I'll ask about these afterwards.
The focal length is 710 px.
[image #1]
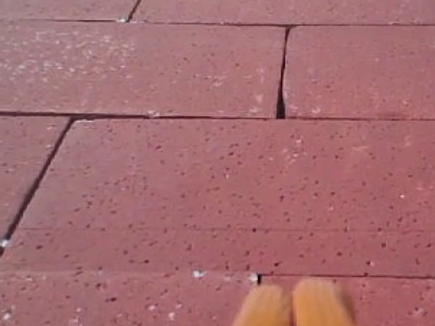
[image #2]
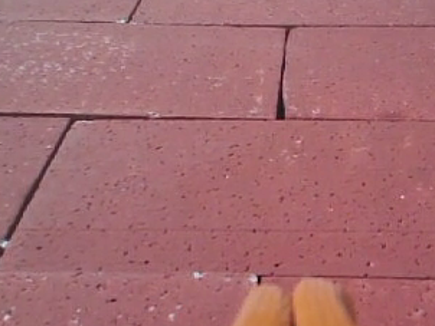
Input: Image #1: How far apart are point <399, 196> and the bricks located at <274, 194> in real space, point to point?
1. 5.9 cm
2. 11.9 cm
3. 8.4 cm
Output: 1
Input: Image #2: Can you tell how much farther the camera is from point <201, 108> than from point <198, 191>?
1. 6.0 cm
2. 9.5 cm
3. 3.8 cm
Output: 1
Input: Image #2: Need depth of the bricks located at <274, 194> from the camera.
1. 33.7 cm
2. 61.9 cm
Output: 1
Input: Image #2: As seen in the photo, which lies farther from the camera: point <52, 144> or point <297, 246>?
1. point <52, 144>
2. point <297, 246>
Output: 1
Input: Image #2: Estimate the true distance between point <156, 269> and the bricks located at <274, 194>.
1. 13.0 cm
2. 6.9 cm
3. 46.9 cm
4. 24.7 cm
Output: 2
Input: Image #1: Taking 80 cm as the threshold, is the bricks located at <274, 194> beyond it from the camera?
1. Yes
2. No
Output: 2
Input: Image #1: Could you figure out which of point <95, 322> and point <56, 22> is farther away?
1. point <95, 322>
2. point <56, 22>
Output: 2
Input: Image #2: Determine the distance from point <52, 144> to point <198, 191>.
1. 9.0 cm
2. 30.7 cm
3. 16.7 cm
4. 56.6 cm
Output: 1
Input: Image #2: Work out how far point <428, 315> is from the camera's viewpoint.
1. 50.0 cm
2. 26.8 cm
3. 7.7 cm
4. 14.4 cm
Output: 2
